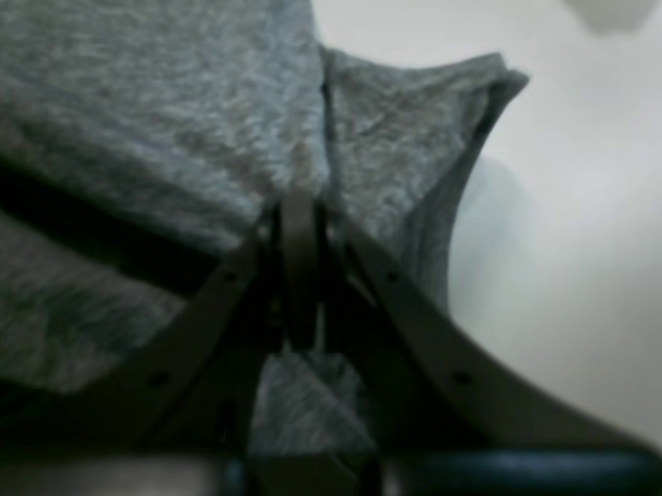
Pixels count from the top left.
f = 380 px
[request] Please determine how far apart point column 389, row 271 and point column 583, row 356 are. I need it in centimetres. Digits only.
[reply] 16.0
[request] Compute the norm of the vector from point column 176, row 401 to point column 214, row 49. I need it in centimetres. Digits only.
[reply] 15.3
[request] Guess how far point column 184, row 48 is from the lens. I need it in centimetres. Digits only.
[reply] 15.7
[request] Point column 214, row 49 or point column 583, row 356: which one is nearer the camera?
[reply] point column 214, row 49
